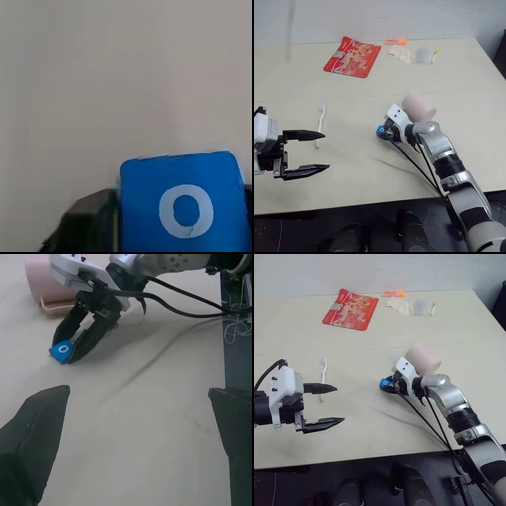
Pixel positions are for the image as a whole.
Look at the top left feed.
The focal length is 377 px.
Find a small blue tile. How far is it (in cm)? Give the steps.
Location: (185, 216)
Edge pixels: (120, 223), (246, 211)
Span in pixels = √((246 − 120)² + (223 − 211)²) = 127 px
True span ≈ 3.2 cm
Depth = focal length × true span / span in pixels = 377 × 3.2 / 127 = 9.5 cm
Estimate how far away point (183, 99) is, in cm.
12.4
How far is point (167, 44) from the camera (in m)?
0.136
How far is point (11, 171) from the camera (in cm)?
11.2
